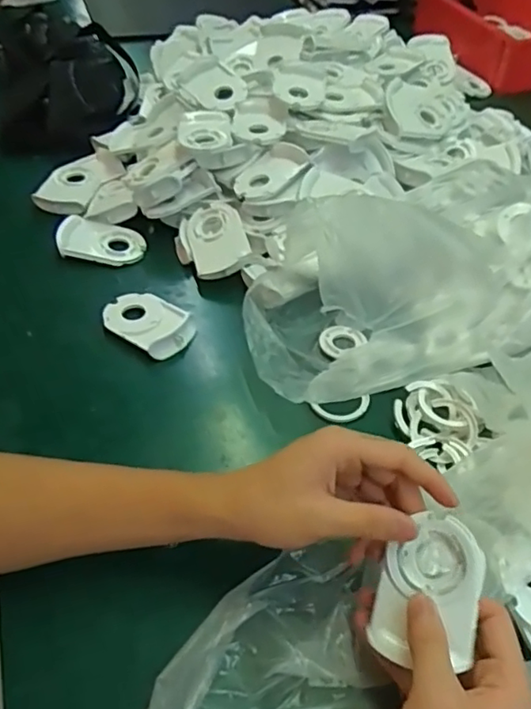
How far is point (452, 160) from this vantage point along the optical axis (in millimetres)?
717

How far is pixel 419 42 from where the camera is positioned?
0.83 meters

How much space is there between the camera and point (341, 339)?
557mm

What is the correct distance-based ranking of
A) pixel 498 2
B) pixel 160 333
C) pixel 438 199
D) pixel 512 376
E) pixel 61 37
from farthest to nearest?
pixel 498 2, pixel 61 37, pixel 438 199, pixel 160 333, pixel 512 376

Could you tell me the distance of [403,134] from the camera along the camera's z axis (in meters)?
0.69

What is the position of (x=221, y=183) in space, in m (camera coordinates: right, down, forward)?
(-0.047, -0.184, 0.659)

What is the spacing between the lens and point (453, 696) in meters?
0.28

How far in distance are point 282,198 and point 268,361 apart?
199 millimetres

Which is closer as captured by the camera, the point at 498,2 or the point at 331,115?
the point at 331,115

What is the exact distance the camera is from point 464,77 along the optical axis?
961mm

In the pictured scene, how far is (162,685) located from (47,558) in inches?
4.20

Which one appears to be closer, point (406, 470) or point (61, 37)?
point (406, 470)

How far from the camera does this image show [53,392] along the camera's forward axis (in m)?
0.49

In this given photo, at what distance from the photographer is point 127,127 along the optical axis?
742 millimetres

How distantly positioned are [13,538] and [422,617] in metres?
0.24

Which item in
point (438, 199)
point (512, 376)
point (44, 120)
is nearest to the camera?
point (512, 376)

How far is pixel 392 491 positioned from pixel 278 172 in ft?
1.27

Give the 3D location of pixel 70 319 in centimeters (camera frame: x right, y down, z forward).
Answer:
(-17.9, -3.2, 55.7)

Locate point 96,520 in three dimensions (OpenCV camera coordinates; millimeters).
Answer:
(-103, 101, 362)

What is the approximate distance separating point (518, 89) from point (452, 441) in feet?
2.49

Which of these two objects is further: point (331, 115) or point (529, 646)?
point (331, 115)

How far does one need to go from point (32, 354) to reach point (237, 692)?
0.33 meters

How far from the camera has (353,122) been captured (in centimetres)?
67.2
